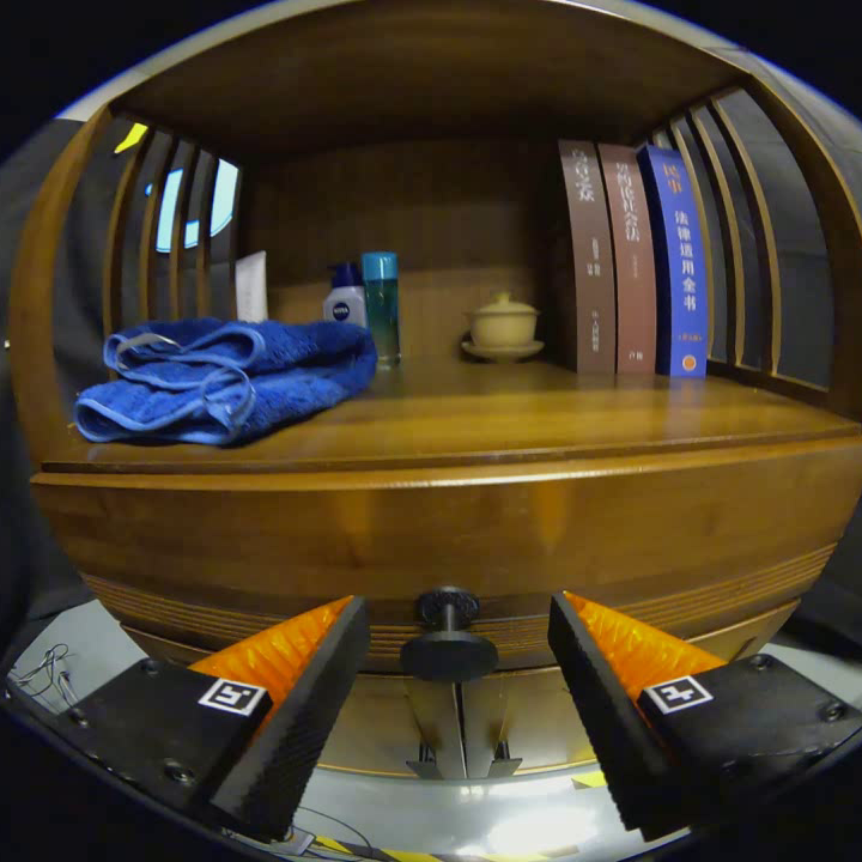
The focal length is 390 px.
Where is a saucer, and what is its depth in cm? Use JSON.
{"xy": [502, 354], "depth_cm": 37.6}
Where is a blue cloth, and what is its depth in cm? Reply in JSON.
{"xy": [225, 378], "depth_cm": 17.8}
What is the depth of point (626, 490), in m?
0.13
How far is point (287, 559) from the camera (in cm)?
13.3
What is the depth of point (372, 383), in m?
0.31
